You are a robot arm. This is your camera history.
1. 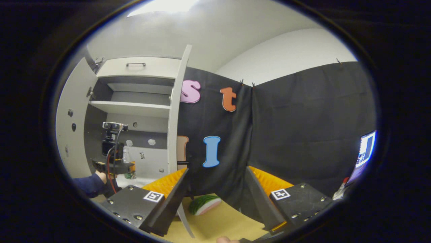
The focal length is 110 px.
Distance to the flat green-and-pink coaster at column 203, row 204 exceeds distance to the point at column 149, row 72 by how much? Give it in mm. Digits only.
193
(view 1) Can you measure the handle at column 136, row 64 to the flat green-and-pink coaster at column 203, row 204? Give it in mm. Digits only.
1099
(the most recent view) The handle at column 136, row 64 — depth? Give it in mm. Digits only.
355
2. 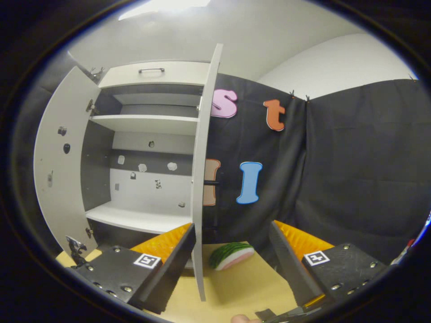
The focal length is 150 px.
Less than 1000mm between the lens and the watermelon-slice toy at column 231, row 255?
Yes
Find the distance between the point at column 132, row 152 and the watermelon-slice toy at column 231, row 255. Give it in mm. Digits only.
844
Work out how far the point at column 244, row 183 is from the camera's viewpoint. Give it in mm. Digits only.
845
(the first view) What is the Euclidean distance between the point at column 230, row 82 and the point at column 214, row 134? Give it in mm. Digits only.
631
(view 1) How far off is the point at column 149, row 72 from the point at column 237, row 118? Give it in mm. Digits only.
823
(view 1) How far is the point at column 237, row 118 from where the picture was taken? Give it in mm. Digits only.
996
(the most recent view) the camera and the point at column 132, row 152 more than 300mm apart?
Yes
